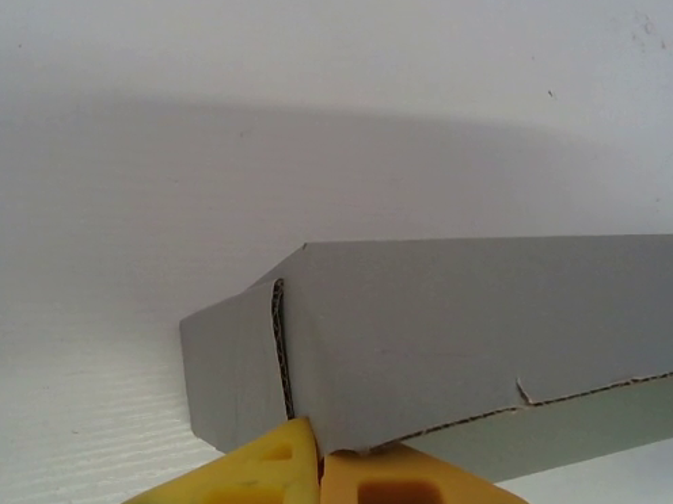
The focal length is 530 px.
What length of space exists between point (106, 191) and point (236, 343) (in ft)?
0.284

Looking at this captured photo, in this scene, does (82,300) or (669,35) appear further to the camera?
(669,35)

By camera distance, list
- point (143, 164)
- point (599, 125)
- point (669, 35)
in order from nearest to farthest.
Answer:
point (143, 164)
point (599, 125)
point (669, 35)

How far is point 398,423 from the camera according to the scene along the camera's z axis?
77mm

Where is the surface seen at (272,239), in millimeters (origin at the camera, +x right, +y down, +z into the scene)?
(-24, -5, 198)

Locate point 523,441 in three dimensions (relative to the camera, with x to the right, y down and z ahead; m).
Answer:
(0.078, 0.079, 0.225)

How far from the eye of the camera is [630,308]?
108 mm

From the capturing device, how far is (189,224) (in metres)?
0.186

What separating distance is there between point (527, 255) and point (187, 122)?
13.4 cm

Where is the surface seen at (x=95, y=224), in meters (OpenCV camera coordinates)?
(-0.080, -0.009, 0.173)

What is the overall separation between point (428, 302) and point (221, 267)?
0.111 m

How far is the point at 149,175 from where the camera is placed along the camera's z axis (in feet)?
0.600

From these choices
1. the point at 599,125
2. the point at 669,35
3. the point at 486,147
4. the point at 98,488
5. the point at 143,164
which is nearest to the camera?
the point at 98,488

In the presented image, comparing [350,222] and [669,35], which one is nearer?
[350,222]

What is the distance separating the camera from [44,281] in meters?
0.163

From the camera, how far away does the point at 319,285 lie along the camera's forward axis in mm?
89

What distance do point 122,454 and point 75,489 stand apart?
0.016 m

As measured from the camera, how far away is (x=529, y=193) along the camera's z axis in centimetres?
25.7

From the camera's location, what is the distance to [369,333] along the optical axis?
8.6 centimetres

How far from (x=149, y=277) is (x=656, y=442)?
9.62 inches

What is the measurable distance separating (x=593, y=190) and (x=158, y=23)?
218mm

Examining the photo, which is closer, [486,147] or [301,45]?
[301,45]

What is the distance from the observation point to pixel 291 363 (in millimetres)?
96
